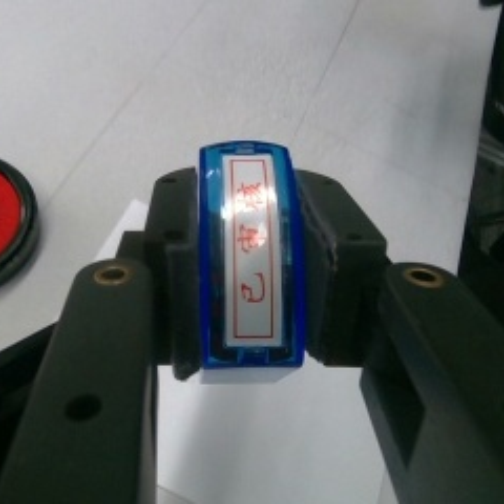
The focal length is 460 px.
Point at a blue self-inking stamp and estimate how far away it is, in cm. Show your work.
Pixel: (250, 213)
Edge pixels: (249, 141), (253, 366)
Size in the image = sqrt((253 - 249)^2 + (366 - 141)^2) = 225 px
Actual size: about 4.4 cm
Depth = focal length * actual size / size in the image = 460 * 4.4 / 225 = 9.0 cm
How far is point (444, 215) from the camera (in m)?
0.255
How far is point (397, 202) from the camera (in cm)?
25.3
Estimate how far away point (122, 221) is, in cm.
21.6
